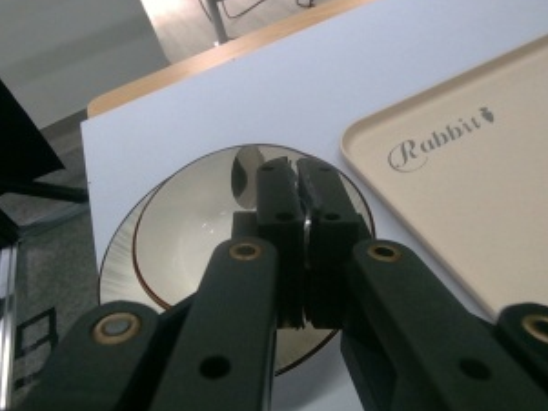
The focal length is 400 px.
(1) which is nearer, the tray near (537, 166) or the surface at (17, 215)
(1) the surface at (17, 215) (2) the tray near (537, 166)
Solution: 2
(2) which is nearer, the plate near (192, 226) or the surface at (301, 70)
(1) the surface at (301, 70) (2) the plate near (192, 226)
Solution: 2
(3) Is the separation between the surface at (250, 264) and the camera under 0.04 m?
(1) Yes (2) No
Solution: 2
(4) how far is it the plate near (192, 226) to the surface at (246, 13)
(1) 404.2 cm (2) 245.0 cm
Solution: 2
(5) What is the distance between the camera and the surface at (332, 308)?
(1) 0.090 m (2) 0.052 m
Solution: 1
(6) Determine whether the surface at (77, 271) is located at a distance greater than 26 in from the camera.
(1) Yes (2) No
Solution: 1
